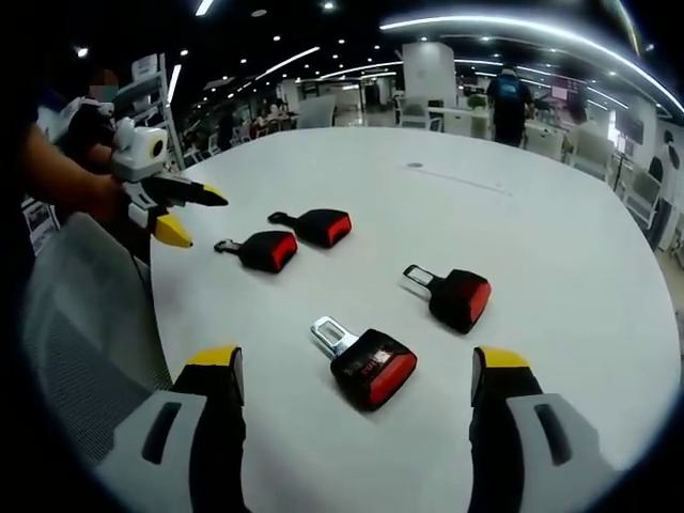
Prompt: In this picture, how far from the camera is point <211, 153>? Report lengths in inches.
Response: 149.6 in

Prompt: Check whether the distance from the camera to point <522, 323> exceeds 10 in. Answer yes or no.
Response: no

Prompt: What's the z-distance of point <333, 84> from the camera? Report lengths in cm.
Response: 486.7 cm

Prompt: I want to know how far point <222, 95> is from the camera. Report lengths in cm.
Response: 432.5 cm

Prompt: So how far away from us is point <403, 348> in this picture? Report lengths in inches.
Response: 5.7 in

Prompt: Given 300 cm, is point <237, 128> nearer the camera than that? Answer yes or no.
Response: no

